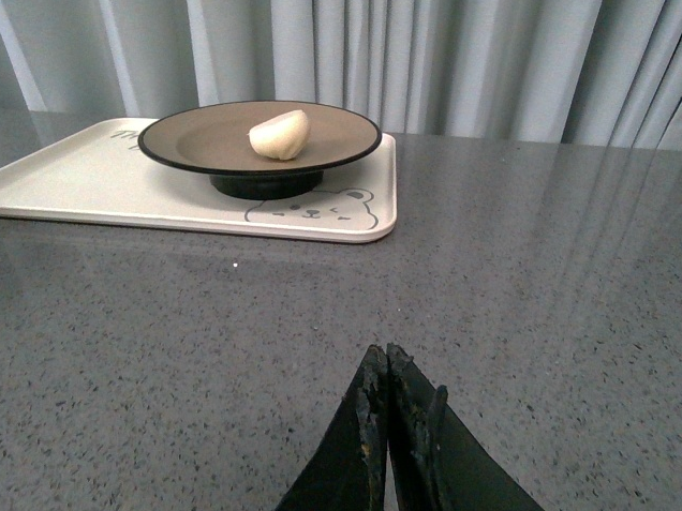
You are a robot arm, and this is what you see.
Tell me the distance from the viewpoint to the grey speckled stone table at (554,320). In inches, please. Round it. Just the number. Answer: 10
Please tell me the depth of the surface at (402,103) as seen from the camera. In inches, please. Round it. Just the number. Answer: 23
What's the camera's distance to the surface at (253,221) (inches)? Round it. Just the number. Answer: 14
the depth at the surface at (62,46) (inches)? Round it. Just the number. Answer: 24
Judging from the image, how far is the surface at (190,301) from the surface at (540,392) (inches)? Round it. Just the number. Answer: 8
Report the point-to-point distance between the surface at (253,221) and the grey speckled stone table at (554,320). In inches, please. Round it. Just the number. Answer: 9
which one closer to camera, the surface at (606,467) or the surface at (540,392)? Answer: surface at (606,467)
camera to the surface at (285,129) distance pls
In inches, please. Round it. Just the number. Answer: 15
